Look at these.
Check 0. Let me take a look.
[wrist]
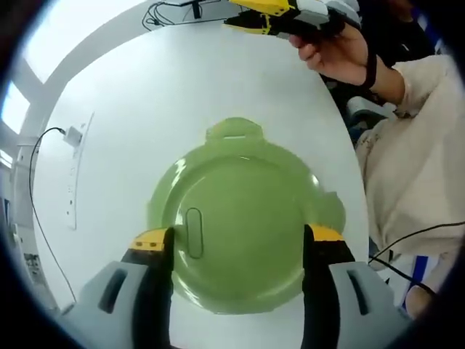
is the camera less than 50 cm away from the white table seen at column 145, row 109 Yes
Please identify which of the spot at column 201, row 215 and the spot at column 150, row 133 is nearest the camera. The spot at column 201, row 215 is closer to the camera.
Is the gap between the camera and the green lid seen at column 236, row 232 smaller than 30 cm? Yes
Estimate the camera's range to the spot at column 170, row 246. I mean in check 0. That's 9.2 cm.
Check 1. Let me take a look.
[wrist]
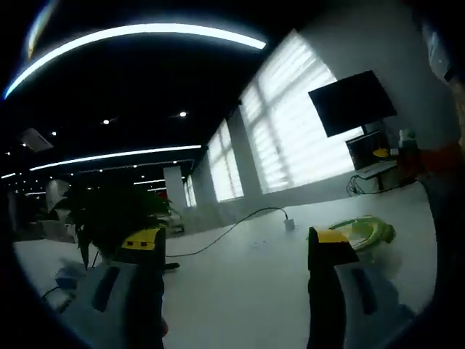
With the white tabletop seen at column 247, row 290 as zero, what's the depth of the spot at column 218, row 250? My estimate is 32.0 cm.
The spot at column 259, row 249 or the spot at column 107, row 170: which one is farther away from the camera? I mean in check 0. Farther: the spot at column 107, row 170
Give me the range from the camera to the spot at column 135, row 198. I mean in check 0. Depth: 19.2 cm.
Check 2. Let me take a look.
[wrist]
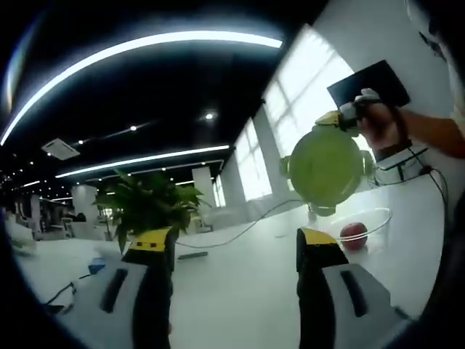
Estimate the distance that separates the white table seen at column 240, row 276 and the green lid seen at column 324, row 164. Close to 30.9 cm.
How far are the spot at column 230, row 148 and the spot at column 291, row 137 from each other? They're about 289.3 cm apart.
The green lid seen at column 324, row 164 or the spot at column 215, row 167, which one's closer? Pretty sure it's the green lid seen at column 324, row 164.
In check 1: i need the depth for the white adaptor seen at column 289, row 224 62.7 cm.
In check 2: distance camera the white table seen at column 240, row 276 28.9 cm, roughly.
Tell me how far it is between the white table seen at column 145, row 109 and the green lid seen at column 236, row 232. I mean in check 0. It's about 26.7 cm.
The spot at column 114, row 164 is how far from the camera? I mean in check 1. Around 390.7 cm.
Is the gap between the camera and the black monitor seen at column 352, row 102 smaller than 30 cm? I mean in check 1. No
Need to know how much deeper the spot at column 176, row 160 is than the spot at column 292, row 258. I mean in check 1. I'd say 475.1 cm.
